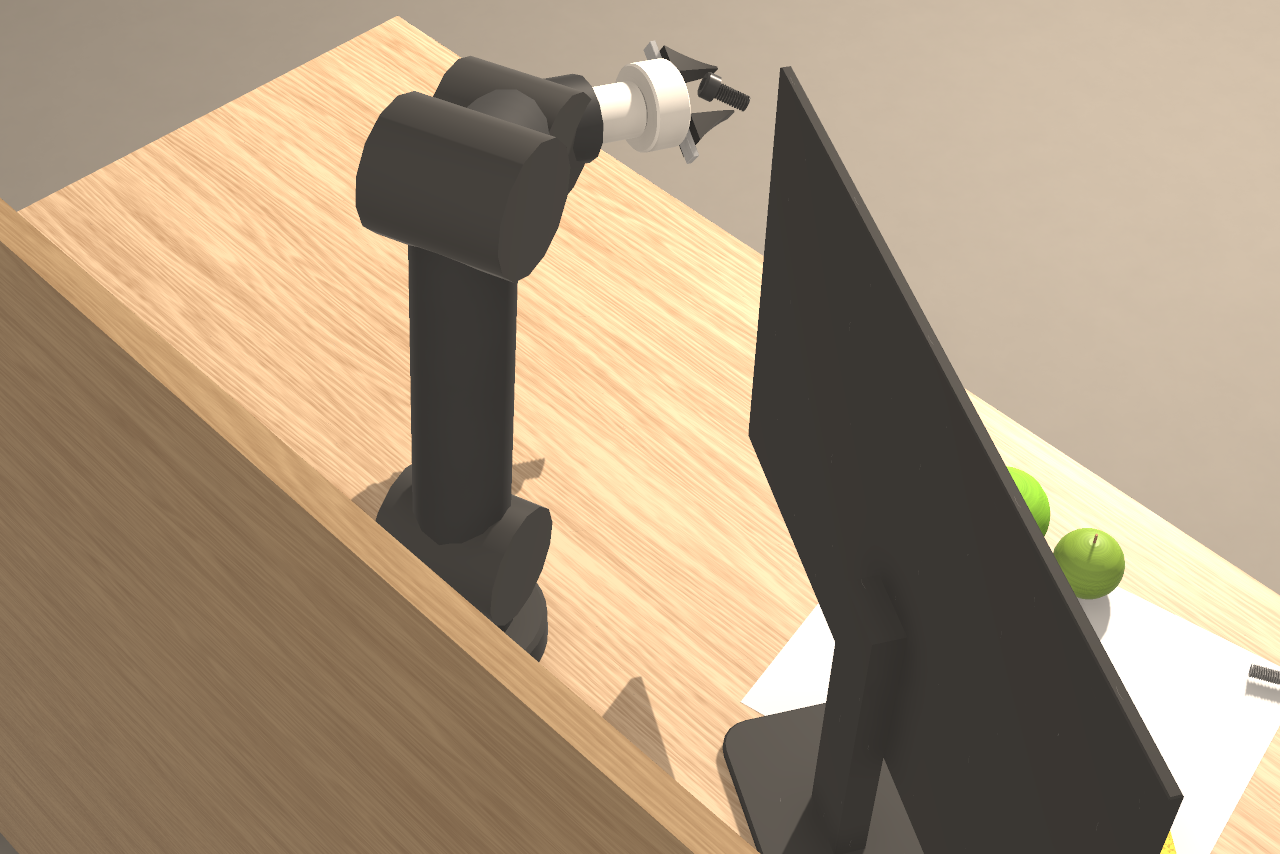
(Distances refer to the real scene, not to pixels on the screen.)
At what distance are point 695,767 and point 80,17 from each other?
2336 mm

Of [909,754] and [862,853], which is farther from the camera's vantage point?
[862,853]

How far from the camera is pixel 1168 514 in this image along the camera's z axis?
8.535 feet

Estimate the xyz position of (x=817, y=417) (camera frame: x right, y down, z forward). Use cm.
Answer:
(12.9, -0.7, 137.8)

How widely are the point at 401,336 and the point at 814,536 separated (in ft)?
1.881

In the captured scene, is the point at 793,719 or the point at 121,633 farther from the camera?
the point at 793,719

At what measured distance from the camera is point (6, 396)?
1.215m

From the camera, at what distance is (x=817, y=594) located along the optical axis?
146.4 cm

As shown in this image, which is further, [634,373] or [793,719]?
[634,373]

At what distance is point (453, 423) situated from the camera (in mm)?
1376

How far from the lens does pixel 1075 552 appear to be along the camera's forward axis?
1608 millimetres

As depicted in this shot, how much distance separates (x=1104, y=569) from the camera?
1.601 m

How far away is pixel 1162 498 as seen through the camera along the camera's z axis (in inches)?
103.21

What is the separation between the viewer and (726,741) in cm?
152.2

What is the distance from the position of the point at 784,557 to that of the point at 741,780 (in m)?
0.241

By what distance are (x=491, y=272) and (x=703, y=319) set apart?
2.070ft

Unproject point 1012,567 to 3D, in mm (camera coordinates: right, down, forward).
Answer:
(208, 79, 1057)
